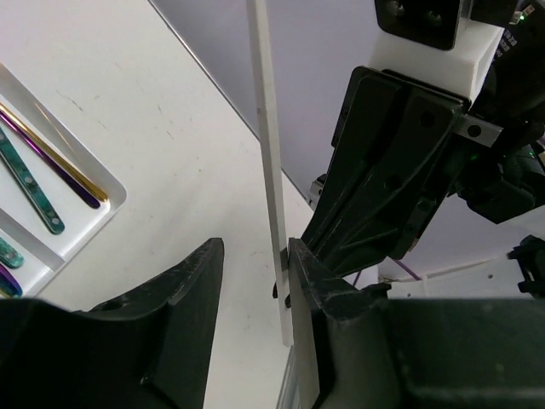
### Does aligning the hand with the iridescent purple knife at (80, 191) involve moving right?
No.

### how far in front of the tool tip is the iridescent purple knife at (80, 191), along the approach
16.0cm.

